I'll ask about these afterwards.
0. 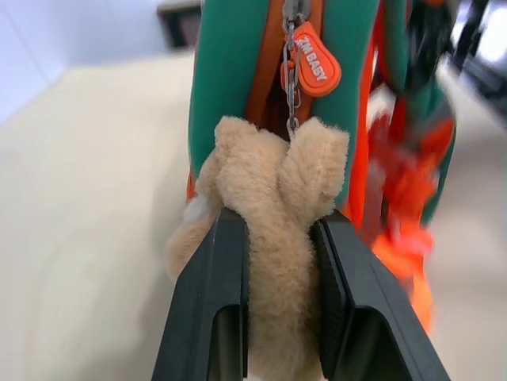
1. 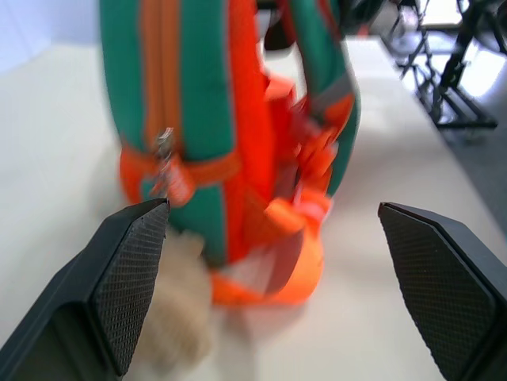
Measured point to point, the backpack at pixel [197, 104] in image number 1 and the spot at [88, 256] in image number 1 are 112 millimetres apart.
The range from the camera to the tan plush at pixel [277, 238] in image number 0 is 72 millimetres.
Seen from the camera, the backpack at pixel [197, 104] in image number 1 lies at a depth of 160 millimetres.
